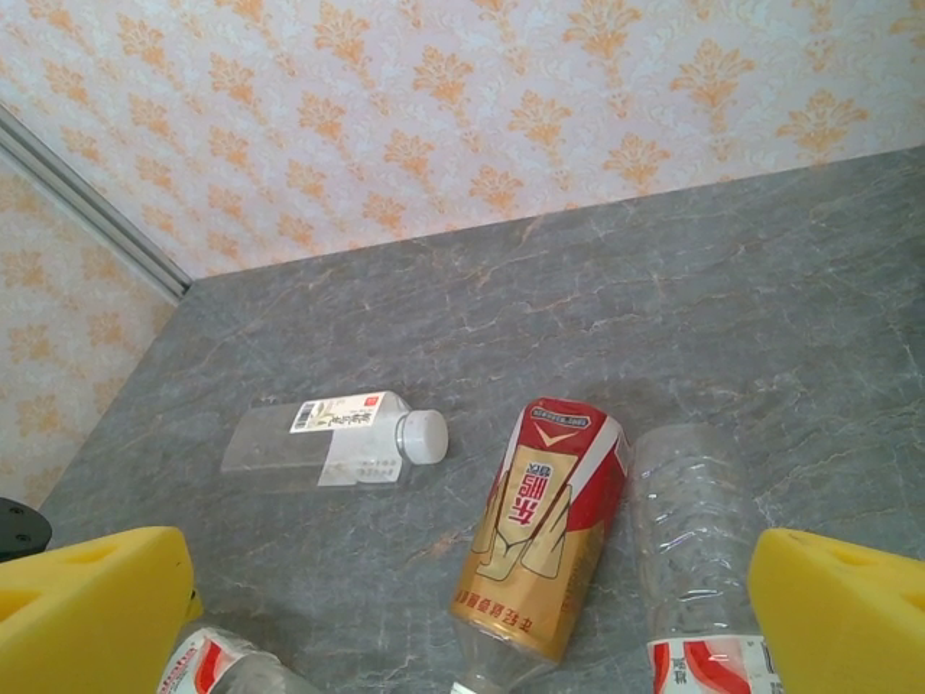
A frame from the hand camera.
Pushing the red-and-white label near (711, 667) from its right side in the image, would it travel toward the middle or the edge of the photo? the middle
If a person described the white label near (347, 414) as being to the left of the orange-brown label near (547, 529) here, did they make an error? no
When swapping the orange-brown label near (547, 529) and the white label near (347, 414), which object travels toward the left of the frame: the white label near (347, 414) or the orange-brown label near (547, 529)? the orange-brown label
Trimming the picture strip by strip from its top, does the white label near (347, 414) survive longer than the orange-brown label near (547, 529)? no
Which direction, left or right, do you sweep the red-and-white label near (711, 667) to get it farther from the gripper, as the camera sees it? right
